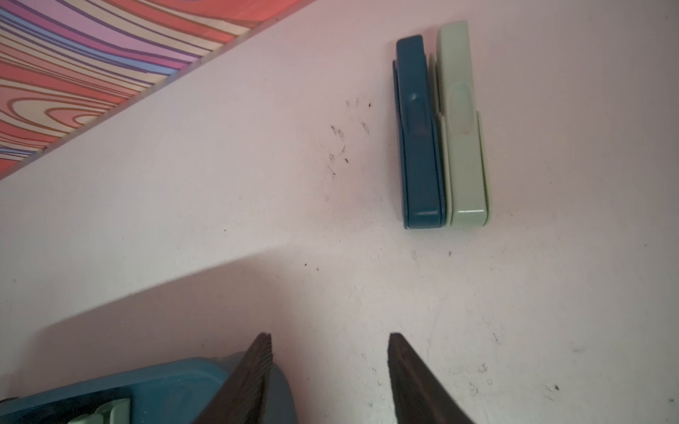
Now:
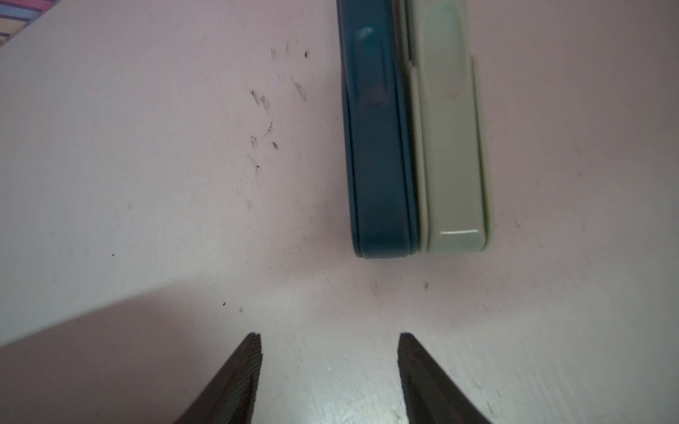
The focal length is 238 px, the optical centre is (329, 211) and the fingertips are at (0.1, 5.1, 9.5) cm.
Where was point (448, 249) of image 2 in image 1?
[463, 223]
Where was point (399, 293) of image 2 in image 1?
[431, 258]
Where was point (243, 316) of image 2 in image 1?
[319, 273]
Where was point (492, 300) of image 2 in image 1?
[495, 263]
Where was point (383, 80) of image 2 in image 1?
[424, 123]
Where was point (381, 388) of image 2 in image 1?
[417, 323]
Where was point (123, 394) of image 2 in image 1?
[224, 328]
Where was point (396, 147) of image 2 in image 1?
[432, 161]
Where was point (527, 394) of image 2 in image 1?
[520, 328]
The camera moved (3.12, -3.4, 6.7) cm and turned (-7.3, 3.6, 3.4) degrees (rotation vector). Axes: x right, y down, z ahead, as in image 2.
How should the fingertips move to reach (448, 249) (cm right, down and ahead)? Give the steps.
Same point in image 1: (463, 223)
Lens distortion: small
With the camera's turn undone = (463, 223) rotated by (7.3, -3.6, -3.4) degrees = (444, 185)
Disparity in y = 185 - 249 = -64 px
Pixels from centre = 185 - 211 = -26 px
Depth = (focal length * move down - pixels from centre * move ahead) / disparity = (238 * (-3.4) - (-26) * 6.7) / (-64) = (-809.2 - (-174.2)) / (-64) = -635 / (-64) = 9.9 cm
Right of the camera = (x - centre x) * depth / focal length = (448 - 329) * 9.9 / 238 = 5.0 cm
Down from the camera = (y - centre y) * depth / focal length = (249 - 211) * 9.9 / 238 = 1.6 cm
From the fingertips = (right, down, depth) - fingertips = (5.0, 1.6, 9.9) - (0.1, 5.1, 9.5) = (4.9, -3.5, 0.4) cm
Between the fingers? no
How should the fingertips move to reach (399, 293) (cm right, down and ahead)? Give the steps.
Same point in image 1: (431, 258)
Lens distortion: small
With the camera's turn undone = (431, 258) rotated by (7.3, -3.6, -3.4) degrees = (414, 221)
Disparity in y = 221 - 293 = -72 px
Pixels from centre = 221 - 211 = 10 px
Depth = (focal length * move down - pixels from centre * move ahead) / disparity = (238 * (-3.4) - 10 * 6.7) / (-72) = (-809.2 - 67) / (-72) = -876.2 / (-72) = 12.2 cm
Right of the camera ≈ 3.6 cm
Down from the camera ≈ 3.9 cm
From the fingertips = (right, down, depth) - fingertips = (3.6, 3.9, 12.2) - (0.1, 5.1, 9.5) = (3.5, -1.2, 2.7) cm
Between the fingers? no
